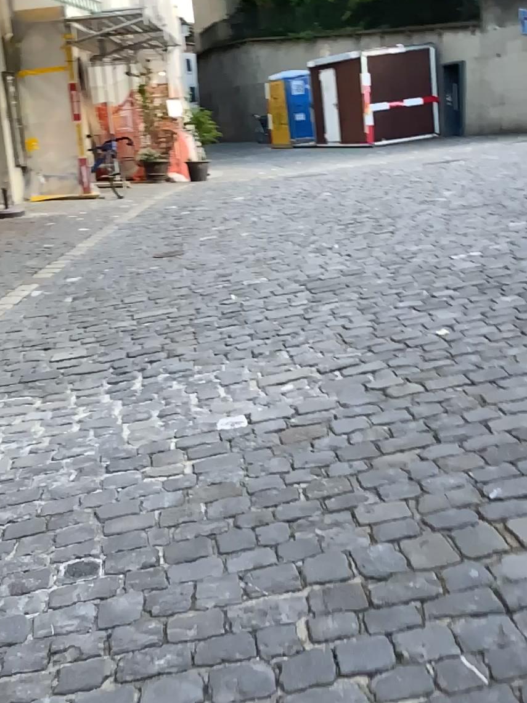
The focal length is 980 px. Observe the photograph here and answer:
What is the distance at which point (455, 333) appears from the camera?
4.51m

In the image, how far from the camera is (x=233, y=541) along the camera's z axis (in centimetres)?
280

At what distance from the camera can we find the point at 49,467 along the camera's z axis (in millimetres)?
3602

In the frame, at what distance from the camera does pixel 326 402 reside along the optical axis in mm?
3864

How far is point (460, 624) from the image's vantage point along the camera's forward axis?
7.36ft

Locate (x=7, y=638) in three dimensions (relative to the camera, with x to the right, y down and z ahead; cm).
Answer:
(-65, 73, 247)

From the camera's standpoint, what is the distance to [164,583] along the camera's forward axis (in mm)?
2632

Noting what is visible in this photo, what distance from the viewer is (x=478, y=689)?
2.01m

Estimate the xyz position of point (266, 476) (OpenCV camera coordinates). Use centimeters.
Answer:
(1, 41, 322)

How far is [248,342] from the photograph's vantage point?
495 centimetres

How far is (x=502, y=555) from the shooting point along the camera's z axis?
251cm

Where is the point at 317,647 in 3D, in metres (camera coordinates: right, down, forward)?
(0.12, 0.68, 2.24)
